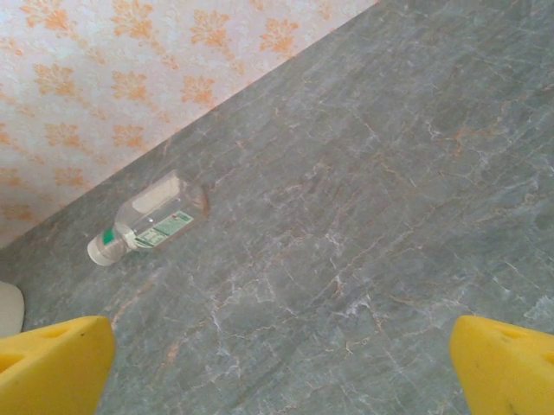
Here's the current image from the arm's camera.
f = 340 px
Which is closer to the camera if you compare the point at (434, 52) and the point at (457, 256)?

the point at (457, 256)

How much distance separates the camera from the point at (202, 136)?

around 51.2 cm

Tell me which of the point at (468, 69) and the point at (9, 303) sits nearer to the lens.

the point at (468, 69)

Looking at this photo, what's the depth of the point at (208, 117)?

around 52.8 cm

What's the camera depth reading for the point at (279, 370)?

around 29.4 cm

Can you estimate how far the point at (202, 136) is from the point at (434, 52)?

around 32.8 cm

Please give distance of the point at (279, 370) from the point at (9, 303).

around 46.9 cm

